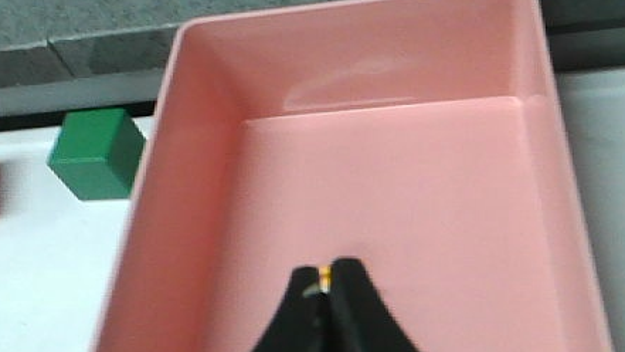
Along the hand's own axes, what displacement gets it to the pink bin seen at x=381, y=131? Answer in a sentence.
It's 0.041m right, 0.112m down and 0.379m forward in the gripper's frame.

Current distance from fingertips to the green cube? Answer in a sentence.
The gap is 0.424m.

